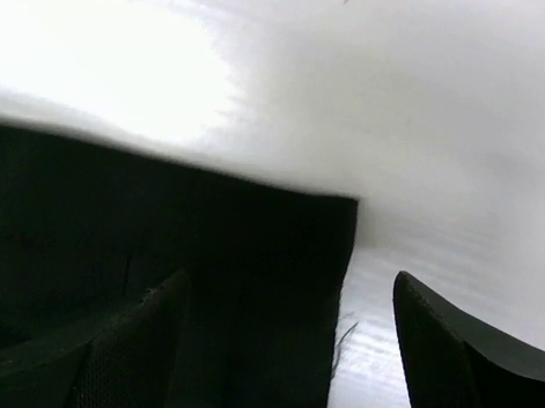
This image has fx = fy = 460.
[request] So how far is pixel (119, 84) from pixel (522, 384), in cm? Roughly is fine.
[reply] 14
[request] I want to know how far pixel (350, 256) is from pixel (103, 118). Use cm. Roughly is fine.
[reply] 9
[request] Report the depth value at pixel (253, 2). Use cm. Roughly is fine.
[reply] 14
